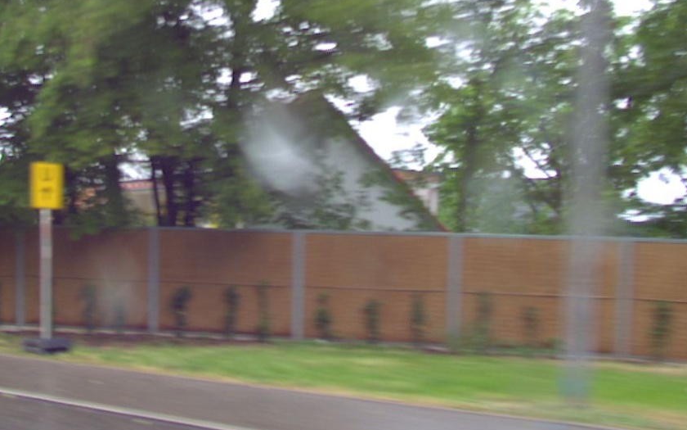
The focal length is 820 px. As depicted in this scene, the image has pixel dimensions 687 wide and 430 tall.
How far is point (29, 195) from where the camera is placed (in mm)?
12441

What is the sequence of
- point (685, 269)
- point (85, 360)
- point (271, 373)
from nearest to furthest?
point (271, 373)
point (85, 360)
point (685, 269)

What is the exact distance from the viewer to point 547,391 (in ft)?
26.0

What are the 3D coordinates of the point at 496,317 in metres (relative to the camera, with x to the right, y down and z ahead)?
(2.36, 1.58, 13.48)

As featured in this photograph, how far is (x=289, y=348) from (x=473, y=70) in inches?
211

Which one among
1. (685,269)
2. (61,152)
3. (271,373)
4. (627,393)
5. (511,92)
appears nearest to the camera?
(627,393)

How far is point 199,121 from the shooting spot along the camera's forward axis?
12.8 meters

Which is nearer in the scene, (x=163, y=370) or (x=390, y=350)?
(x=163, y=370)

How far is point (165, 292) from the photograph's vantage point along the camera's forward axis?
13.7 m

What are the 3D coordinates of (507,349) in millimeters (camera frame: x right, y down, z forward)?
(2486, 2043, 13303)

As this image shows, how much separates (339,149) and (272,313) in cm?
1141

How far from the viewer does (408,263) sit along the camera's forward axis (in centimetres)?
1356

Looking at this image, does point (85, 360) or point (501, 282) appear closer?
point (85, 360)

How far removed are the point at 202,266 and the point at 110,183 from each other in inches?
156

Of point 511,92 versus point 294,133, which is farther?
point 511,92

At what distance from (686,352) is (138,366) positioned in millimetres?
8260

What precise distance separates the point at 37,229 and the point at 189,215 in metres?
4.01

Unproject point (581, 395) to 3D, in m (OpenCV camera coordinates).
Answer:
(1.91, 1.44, 7.12)

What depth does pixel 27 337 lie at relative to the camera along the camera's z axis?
41.8 feet

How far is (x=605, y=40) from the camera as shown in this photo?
7199mm

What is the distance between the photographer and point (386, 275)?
44.6 ft

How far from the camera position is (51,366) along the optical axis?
31.2 ft

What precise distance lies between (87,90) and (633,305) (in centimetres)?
882
